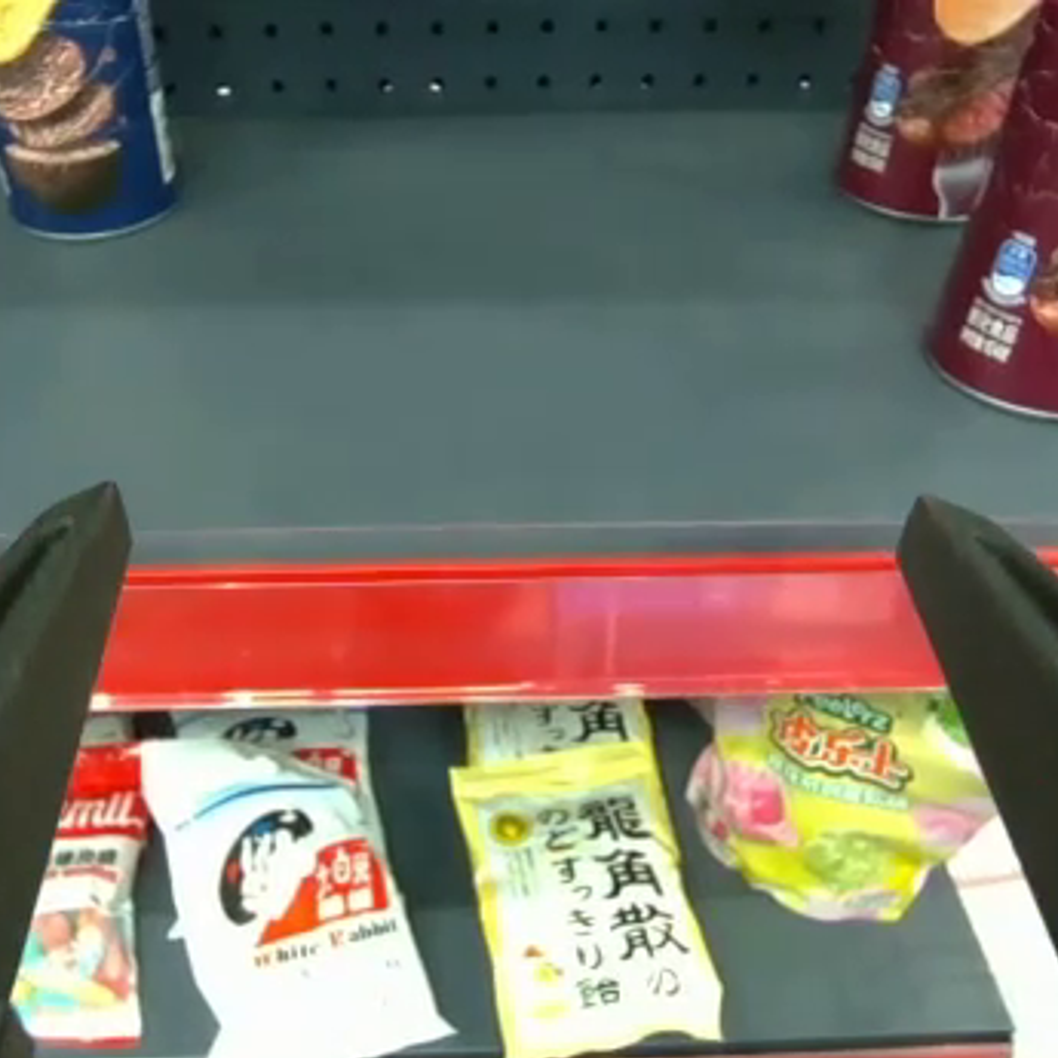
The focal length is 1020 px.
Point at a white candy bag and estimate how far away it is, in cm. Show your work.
Position in the image: (286, 900)
Edges: (180, 921), (390, 878)
Size in the image = sqrt((390 - 180)^2 + (921 - 878)^2) = 214 px
Physical size ≈ 12.2 cm
Distance from the camera = focal length * physical size / size in the image = 1020 * 12.2 / 214 = 58.1 cm
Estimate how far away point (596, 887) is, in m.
0.60
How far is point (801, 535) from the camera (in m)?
0.26
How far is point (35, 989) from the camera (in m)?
0.56
